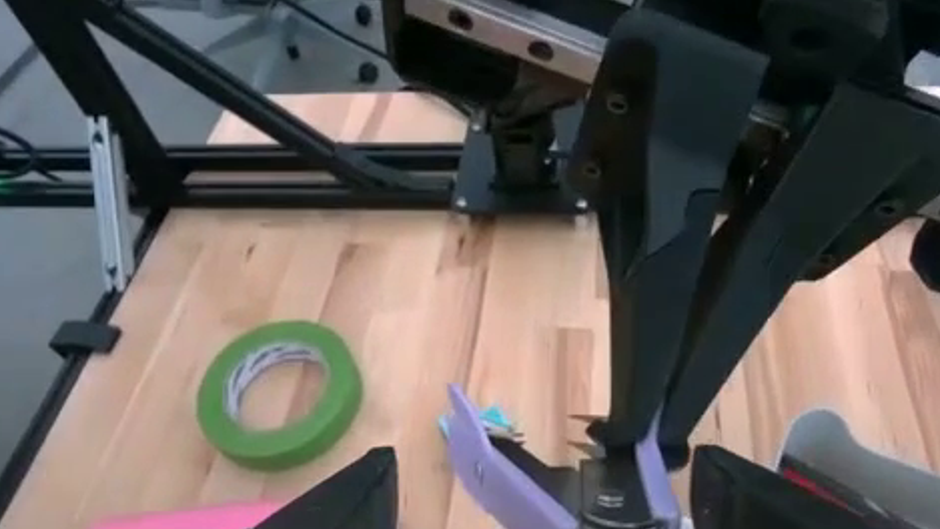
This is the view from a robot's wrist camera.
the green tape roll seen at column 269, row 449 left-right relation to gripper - left
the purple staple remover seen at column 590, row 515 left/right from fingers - 5 millimetres right
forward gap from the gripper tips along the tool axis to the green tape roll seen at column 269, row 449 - 311 millimetres
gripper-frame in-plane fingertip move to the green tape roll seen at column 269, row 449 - 168 millimetres left, 164 millimetres down
